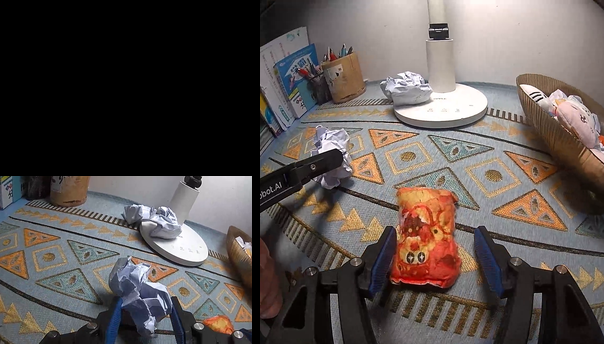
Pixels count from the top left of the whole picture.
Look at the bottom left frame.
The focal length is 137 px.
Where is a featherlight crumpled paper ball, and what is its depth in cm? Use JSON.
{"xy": [139, 291], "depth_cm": 11.6}
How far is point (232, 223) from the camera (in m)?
0.349
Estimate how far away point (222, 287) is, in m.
0.234
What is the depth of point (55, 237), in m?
0.182
